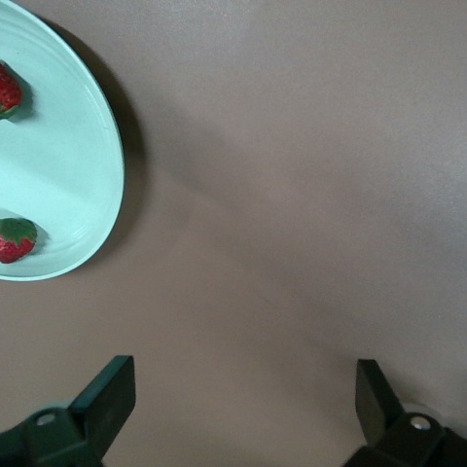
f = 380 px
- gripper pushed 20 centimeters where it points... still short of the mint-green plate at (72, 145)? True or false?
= false
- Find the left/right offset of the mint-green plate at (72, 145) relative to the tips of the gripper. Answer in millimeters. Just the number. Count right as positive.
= -133
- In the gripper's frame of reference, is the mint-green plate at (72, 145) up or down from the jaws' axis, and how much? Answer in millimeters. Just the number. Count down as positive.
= -119
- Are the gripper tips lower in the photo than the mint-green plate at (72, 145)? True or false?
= true
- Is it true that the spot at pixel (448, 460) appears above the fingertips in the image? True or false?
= false
